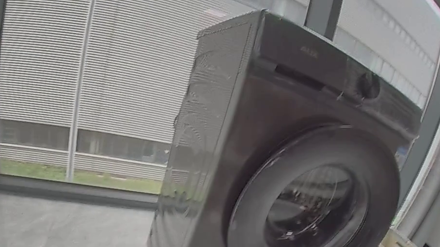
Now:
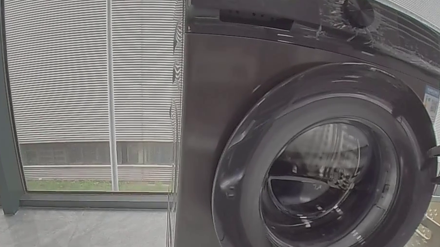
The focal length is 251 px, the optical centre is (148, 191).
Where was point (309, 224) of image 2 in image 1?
[293, 238]
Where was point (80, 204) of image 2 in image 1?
[56, 193]
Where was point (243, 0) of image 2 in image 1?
[295, 60]
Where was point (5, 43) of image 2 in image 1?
[3, 15]
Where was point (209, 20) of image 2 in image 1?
[266, 69]
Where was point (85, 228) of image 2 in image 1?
[64, 219]
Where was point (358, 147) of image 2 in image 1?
[336, 182]
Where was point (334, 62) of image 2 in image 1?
[341, 119]
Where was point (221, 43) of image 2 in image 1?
[270, 89]
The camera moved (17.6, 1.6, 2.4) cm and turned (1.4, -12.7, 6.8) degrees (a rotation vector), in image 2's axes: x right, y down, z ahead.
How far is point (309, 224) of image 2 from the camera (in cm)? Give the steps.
Same point in image 1: (293, 238)
Lens distortion: too large to triangulate
Estimated depth ≈ 52.1 cm
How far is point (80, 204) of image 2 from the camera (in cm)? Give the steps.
Same point in image 1: (56, 193)
Lens distortion: small
Corrected for the turn = (56, 193) rotated by (-1.4, 12.7, -6.8) degrees = (116, 206)
Shift in x = 116 − 80 = 36 px
Pixels from centre = 116 − 148 = -32 px
Depth = (focal length × move right − pixels from centre × move ahead) ÷ shift = (251 × 17.6 − (-32) × 2.4) ÷ 36 = (4417.6 − (-76.8)) ÷ 36 = 4494.4 ÷ 36 = 124.8 cm
